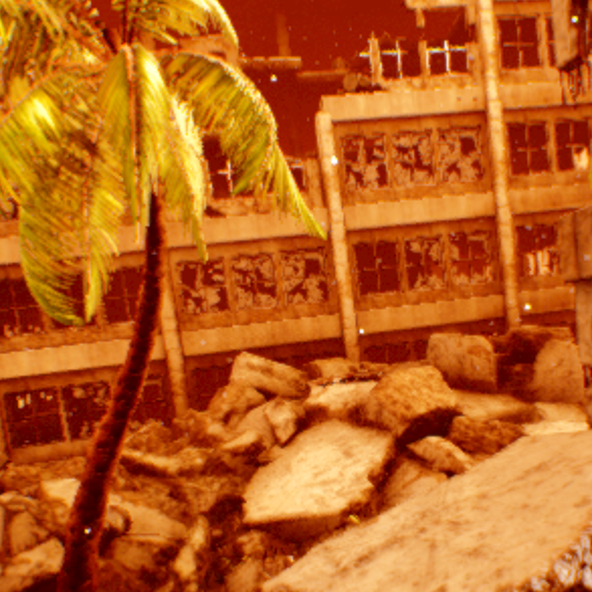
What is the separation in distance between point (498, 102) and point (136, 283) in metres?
14.6

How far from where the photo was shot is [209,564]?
9576mm

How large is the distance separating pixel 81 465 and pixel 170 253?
256 inches

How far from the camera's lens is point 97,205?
9261 millimetres

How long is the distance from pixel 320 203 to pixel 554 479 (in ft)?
49.9

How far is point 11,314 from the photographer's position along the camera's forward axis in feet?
116

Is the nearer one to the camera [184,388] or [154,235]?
[154,235]

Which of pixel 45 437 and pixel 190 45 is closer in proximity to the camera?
pixel 190 45

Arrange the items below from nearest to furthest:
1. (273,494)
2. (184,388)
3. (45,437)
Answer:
(273,494) < (184,388) < (45,437)

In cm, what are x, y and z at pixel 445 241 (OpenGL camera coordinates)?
(451, 146, -1938)

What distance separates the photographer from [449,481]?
17.7 ft

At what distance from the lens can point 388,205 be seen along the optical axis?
62.9 feet

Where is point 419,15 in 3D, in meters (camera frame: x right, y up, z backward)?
(3.64, 7.76, -19.80)

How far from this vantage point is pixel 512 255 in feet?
63.3

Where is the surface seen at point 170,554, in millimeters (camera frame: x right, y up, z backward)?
(-1935, -4077, -9746)

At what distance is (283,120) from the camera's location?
1158 inches

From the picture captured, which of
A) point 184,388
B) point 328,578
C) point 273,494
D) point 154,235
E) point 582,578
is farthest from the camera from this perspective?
point 184,388

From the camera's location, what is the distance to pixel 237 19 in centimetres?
2701

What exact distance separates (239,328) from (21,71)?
11.1m

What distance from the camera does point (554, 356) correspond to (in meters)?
14.0

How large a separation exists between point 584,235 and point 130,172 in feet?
14.2

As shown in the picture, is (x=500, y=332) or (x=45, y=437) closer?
(x=500, y=332)

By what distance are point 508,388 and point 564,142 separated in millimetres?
13608
